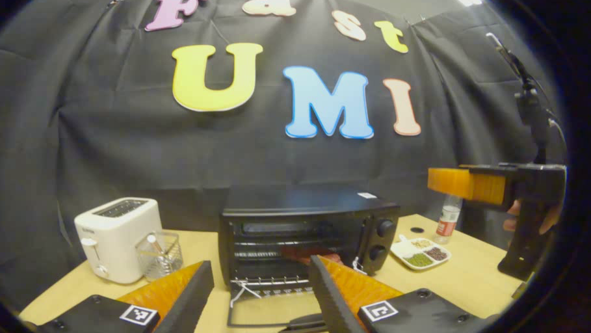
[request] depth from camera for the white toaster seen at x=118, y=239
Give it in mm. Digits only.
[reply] 265
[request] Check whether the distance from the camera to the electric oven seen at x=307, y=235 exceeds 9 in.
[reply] yep
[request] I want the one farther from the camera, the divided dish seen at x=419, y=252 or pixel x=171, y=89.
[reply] pixel x=171, y=89
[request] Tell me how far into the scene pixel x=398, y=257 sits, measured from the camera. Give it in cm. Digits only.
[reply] 49
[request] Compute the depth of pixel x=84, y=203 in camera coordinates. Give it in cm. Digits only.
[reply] 48
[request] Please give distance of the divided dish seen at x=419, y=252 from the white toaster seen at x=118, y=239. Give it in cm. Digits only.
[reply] 74
